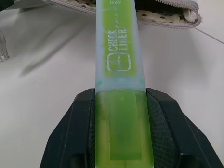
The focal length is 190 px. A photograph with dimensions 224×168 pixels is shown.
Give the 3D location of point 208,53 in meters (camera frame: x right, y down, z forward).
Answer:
(0.117, -0.038, 0.235)

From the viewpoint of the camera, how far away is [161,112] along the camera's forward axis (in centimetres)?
7.2

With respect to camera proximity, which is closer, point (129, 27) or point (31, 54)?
point (129, 27)

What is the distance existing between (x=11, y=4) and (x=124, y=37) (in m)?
0.15

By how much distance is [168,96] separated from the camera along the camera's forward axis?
0.08 meters

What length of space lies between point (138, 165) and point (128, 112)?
2.1 cm

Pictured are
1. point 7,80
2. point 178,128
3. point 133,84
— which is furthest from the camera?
point 7,80

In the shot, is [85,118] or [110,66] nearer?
[85,118]

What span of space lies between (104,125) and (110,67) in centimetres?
2.8

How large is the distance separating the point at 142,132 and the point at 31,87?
13.7 cm

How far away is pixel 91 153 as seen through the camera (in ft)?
0.21

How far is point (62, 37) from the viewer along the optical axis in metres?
0.22

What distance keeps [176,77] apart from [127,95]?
0.437ft

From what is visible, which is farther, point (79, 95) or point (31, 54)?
point (31, 54)

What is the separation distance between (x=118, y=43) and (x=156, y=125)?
4.7 centimetres

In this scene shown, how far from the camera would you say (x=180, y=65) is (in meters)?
0.21

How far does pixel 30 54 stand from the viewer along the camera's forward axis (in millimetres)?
205

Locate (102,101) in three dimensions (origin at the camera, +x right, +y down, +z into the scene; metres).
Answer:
(-0.004, 0.008, 0.085)

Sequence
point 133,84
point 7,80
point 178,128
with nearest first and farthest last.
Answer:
1. point 178,128
2. point 133,84
3. point 7,80

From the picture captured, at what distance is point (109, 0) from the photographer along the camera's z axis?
11.7 cm

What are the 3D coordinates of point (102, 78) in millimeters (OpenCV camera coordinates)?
(-5, -3, 90)

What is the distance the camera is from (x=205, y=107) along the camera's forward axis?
18.4cm

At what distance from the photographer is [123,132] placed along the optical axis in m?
0.08
